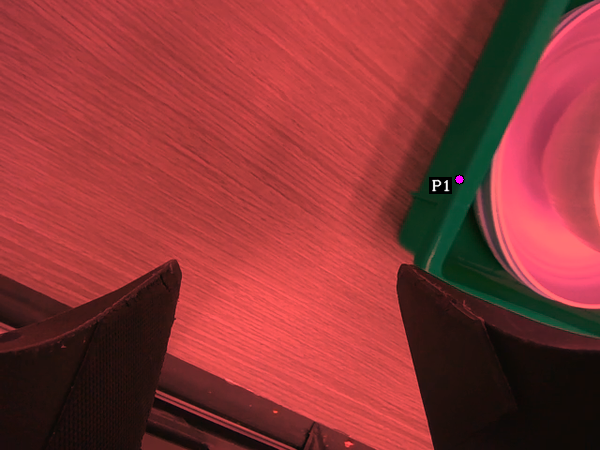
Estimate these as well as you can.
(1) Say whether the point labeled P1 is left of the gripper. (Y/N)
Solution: N
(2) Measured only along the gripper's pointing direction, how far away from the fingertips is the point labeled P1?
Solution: around 6.3 cm
